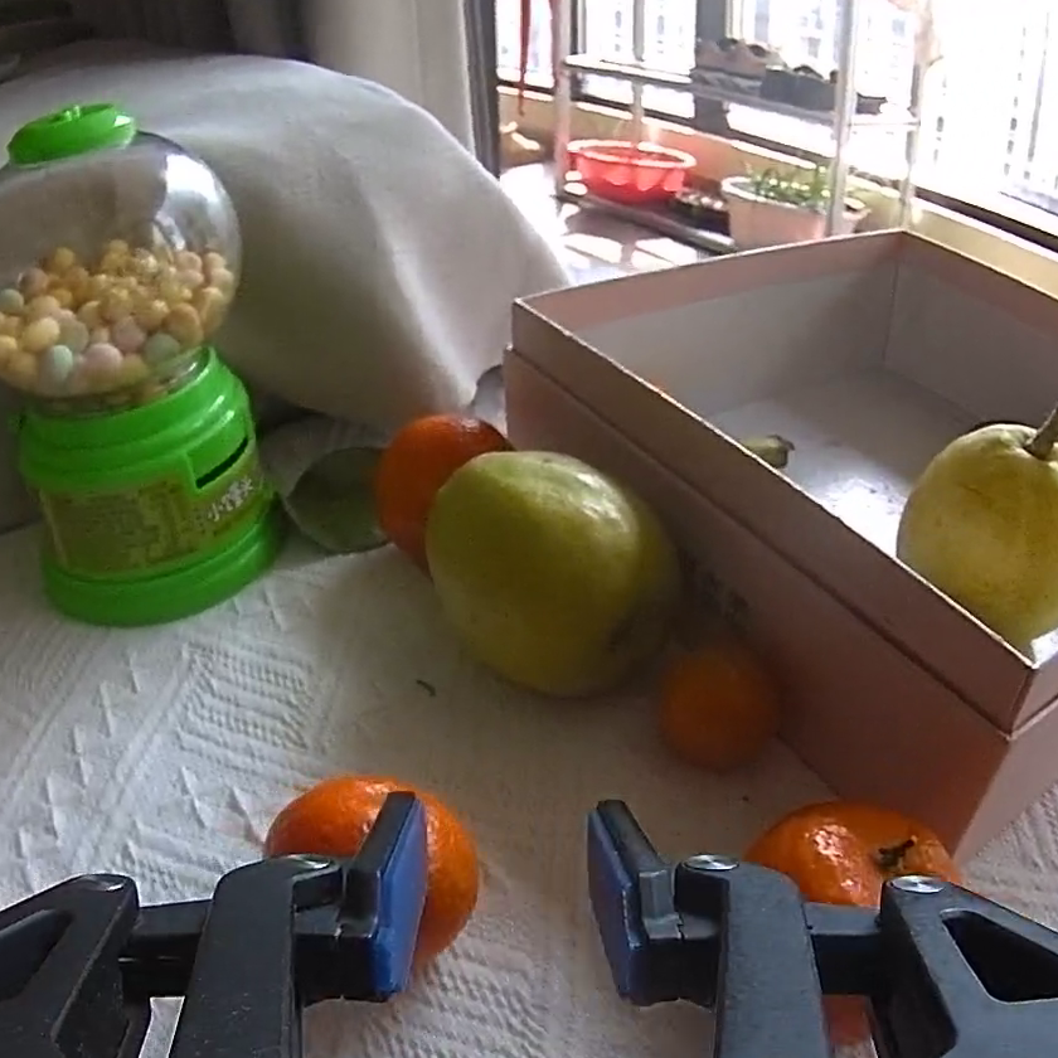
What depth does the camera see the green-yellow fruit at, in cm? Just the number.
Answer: 21.9
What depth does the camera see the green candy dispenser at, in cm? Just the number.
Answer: 24.9
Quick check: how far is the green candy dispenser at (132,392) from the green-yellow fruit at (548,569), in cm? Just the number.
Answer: 12.9
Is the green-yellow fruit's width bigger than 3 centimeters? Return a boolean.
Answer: true
